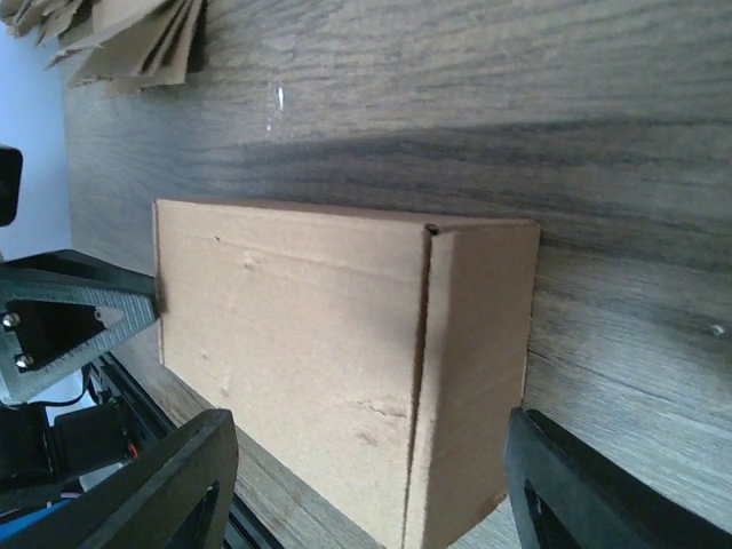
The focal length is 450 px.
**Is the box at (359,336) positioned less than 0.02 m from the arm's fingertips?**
no

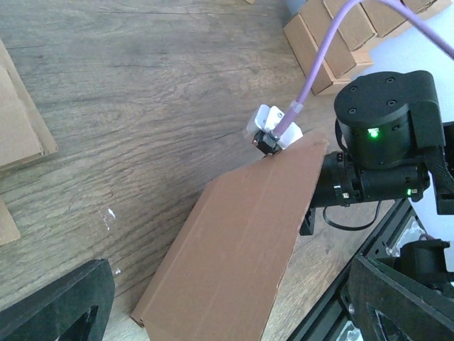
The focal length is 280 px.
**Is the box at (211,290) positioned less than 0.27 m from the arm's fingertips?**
yes

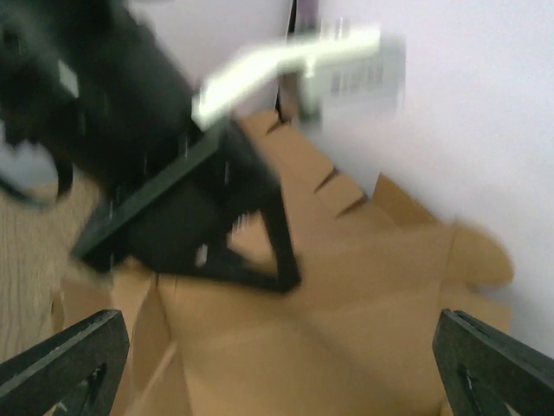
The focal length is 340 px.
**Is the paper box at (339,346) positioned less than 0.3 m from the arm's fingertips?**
yes

